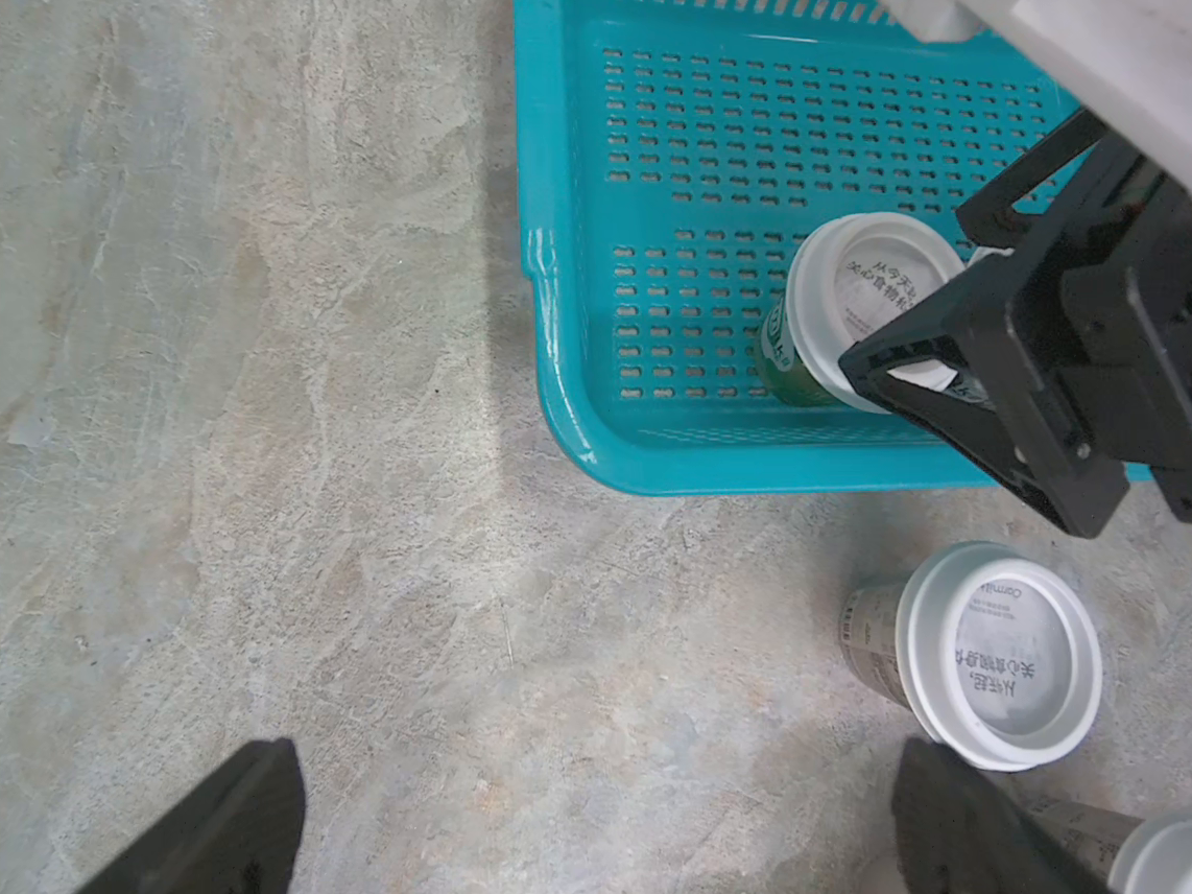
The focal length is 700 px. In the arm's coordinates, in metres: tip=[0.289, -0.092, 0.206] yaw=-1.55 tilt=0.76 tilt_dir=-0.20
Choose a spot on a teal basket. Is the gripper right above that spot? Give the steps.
Teal basket: pixel (538, 148)
Where the gripper would land: (505, 636)
Error right in the image: about -0.001 m
Error up in the image: about 0.141 m
Image right, in the arm's axes = (cos(yaw), sin(yaw)) = (cos(-1.55), sin(-1.55)) = (0.021, -1.000)
Image up, in the arm's axes = (-sin(yaw), cos(yaw)) = (1.000, 0.021)
Move = error right * image right + error up * image up = -0.001 * (0.021, -1.000) + 0.141 * (1.000, 0.021) = (0.141, 0.004) m
Target = tip + move = (0.289, -0.092) + (0.141, 0.004) = (0.430, -0.088) m
Distance to move = sqrt(0.141^2 + 0.004^2) = 0.141 m
Lined up (within 0.02 m)? 0.141 >= 0.02, so no
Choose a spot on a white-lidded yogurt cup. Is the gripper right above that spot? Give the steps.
White-lidded yogurt cup: pixel (865, 299)
Where the gripper would land: (505, 636)
Error right in the image: about 0.126 m
Error up in the image: about 0.113 m
Image right, in the arm's axes = (cos(yaw), sin(yaw)) = (cos(-1.55), sin(-1.55)) = (0.021, -1.000)
Image up, in the arm's axes = (-sin(yaw), cos(yaw)) = (1.000, 0.021)
Move = error right * image right + error up * image up = 0.126 * (0.021, -1.000) + 0.113 * (1.000, 0.021) = (0.116, -0.124) m
Target = tip + move = (0.289, -0.092) + (0.116, -0.124) = (0.405, -0.216) m
Distance to move = sqrt(0.116^2 + (-0.124)^2) = 0.170 m
Lined up (within 0.02 m)? 0.170 >= 0.02, so no
